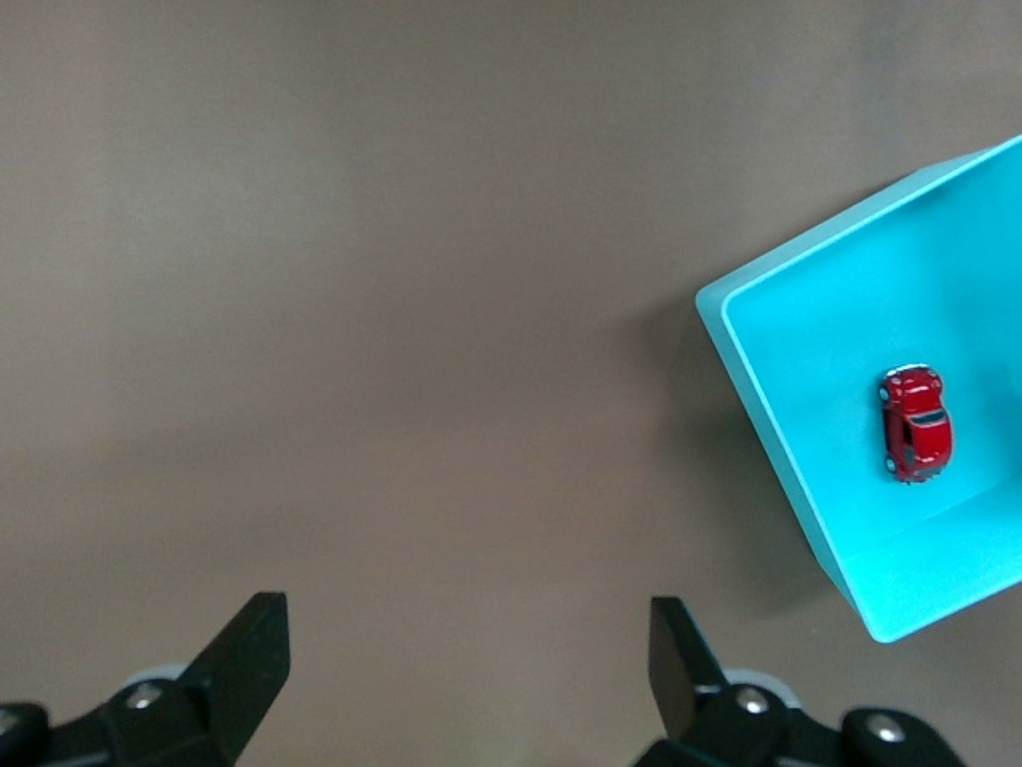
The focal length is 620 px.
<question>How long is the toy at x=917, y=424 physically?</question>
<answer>10.4 centimetres</answer>
